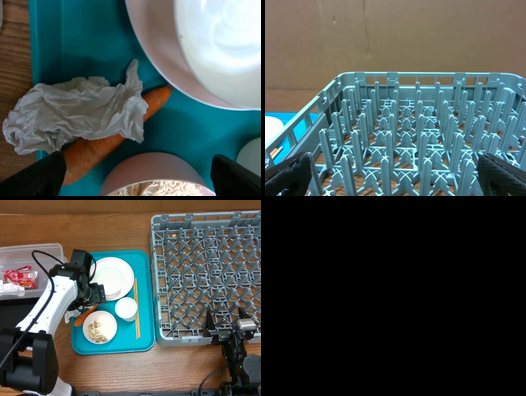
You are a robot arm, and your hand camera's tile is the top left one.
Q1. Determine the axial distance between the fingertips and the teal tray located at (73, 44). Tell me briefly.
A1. 0.067m or so.

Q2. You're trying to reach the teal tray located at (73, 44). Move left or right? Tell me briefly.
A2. Left!

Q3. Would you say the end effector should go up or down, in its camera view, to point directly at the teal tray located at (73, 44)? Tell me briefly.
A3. It has to go up to point at the teal tray located at (73, 44).

